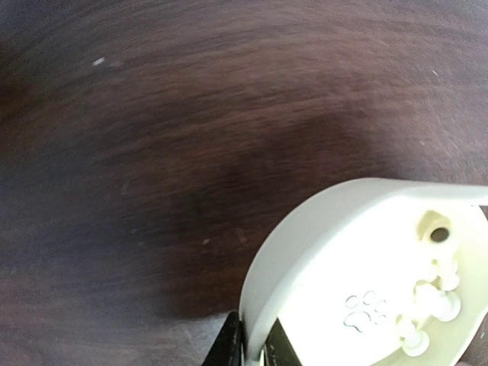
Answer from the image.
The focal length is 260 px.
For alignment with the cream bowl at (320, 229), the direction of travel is right.
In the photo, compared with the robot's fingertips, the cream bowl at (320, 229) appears higher.
